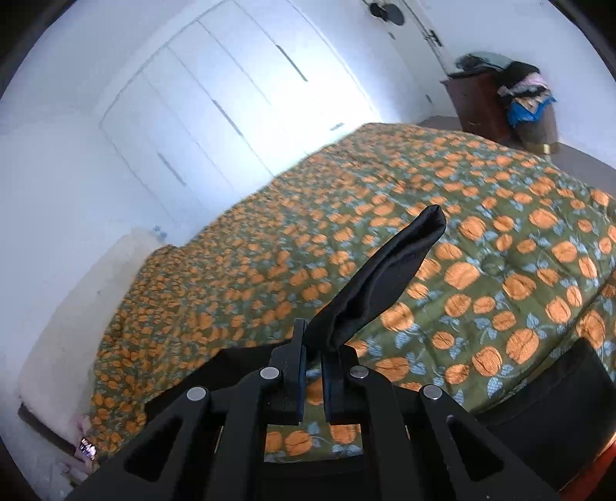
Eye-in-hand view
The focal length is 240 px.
How far away does the orange-flowered green cover located at (501, 247) sit from the point where this was shot? Use m. Format: JSON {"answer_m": 0.273}
